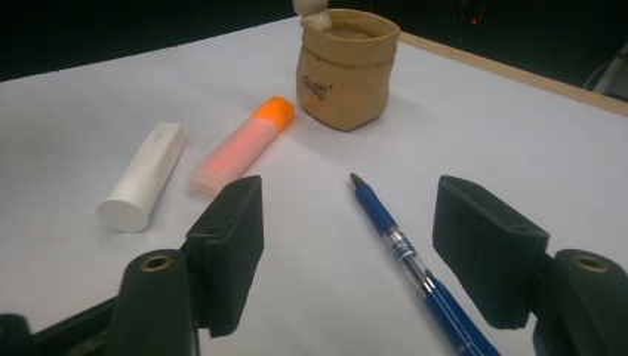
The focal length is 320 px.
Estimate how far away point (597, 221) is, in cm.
21.0
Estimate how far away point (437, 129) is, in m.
0.288
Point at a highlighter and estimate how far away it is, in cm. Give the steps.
Location: (240, 144)
Edges: (231, 134), (255, 159)
Size in pixels = sqrt((255 - 231)**2 + (159 - 134)**2) = 35 px
Real size ~ 2.7 cm
Distance = focal length * real size / size in pixels = 320 * 2.7 / 35 = 24.7 cm
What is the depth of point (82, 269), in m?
0.170
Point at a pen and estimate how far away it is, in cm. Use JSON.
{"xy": [415, 267], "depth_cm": 17.0}
